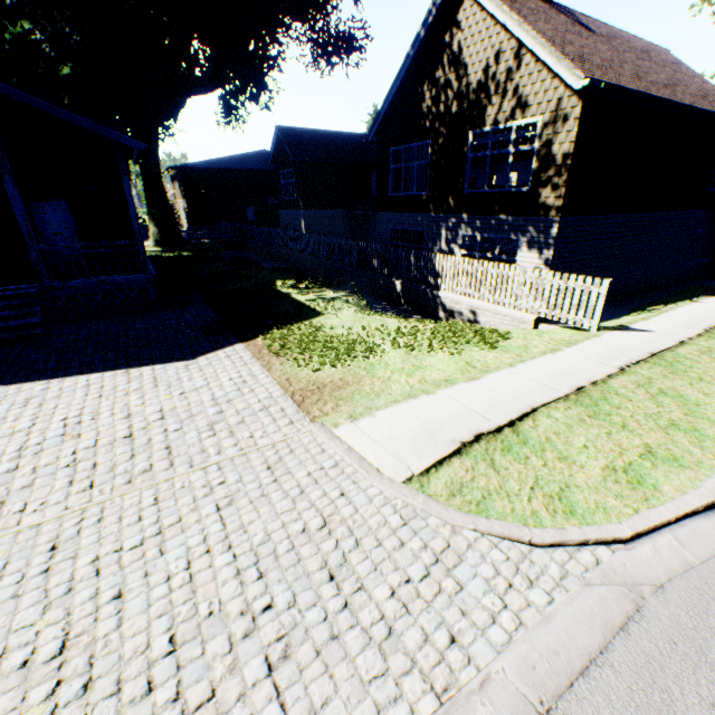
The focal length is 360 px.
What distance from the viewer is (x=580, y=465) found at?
4273mm

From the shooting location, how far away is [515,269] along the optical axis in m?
10.2

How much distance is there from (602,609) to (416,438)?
8.06 feet

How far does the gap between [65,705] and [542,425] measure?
5.42m

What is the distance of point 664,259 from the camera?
1620 cm

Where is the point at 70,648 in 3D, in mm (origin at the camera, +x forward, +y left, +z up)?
(2598, 2082, -2115)

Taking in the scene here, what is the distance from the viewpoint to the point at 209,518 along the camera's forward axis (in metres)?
3.69

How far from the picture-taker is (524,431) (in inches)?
193

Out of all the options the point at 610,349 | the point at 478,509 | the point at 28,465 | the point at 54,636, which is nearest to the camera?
the point at 54,636

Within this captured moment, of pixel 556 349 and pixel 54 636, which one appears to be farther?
pixel 556 349

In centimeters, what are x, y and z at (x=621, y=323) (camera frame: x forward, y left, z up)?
(934, -691, 89)

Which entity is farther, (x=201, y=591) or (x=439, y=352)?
(x=439, y=352)

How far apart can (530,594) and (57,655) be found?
11.8 feet

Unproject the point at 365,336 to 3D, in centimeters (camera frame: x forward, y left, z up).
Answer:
(875, -21, 51)

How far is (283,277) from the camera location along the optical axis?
52.1 feet

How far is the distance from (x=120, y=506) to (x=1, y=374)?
5534 millimetres

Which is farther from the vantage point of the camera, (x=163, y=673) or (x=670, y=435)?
(x=670, y=435)

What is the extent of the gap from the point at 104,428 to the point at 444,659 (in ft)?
17.3

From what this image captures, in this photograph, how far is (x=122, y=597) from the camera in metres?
2.94

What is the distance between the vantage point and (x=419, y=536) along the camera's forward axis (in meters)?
3.45

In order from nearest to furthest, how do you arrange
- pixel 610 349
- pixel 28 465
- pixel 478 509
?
1. pixel 478 509
2. pixel 28 465
3. pixel 610 349

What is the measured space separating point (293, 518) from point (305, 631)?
1074 mm

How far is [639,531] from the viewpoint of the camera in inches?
135
